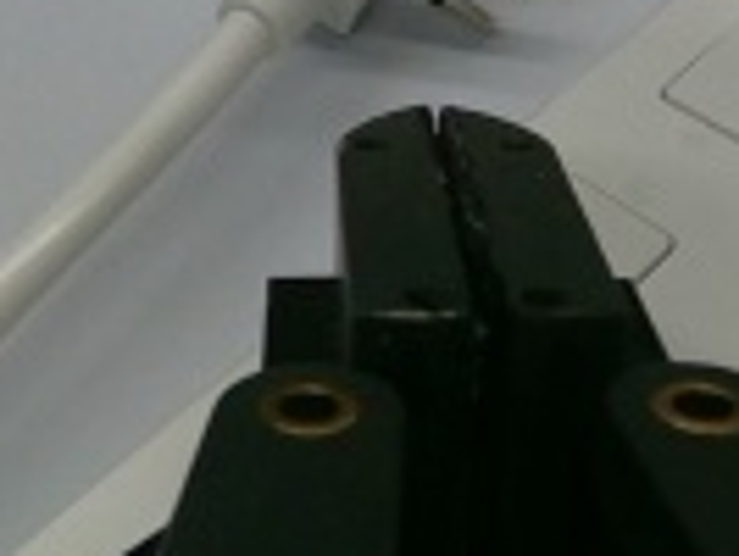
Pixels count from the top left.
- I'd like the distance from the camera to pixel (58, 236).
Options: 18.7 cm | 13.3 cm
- 13.3 cm
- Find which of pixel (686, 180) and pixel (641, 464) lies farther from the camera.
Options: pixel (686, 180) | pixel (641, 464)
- pixel (686, 180)
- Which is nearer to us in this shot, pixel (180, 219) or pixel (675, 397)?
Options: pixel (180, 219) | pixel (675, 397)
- pixel (675, 397)
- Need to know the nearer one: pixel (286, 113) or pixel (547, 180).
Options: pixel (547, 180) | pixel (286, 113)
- pixel (547, 180)
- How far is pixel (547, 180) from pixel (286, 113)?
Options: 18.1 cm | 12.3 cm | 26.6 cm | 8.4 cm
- 8.4 cm
